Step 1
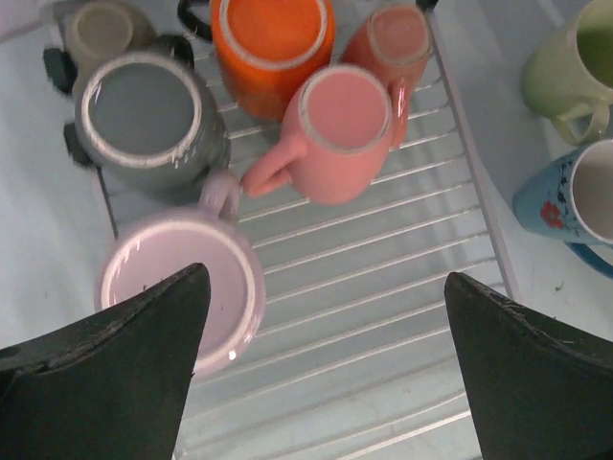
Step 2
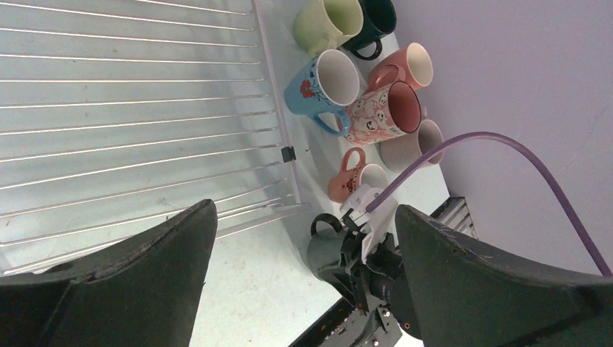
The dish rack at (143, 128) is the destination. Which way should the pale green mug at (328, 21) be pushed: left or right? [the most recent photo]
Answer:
left
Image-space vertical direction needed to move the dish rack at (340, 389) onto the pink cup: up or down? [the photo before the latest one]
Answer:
up
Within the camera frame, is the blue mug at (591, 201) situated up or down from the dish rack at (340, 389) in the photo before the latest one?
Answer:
up
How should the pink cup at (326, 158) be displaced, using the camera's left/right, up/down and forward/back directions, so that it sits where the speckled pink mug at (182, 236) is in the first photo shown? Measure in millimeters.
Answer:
left by 88; down by 49; back by 4
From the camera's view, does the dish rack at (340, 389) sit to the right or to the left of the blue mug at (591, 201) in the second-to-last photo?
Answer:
left
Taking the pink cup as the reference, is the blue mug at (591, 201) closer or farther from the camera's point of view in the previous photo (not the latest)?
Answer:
farther
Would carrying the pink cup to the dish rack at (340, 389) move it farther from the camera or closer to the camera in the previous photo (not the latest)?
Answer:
farther
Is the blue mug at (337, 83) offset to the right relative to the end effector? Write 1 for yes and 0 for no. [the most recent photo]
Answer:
1
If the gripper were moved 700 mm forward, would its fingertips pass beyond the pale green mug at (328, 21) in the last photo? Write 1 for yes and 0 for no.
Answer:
1
